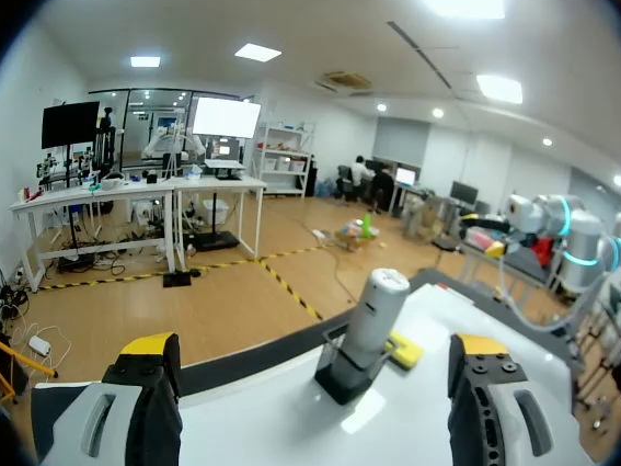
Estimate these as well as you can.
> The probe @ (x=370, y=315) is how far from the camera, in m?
0.230m
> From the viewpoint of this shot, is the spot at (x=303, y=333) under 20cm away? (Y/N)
N
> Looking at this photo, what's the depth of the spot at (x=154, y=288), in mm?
1462mm
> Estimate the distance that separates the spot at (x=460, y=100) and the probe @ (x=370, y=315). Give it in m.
4.186m
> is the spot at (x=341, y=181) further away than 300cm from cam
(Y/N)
Y
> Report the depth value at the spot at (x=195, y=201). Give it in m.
2.974m
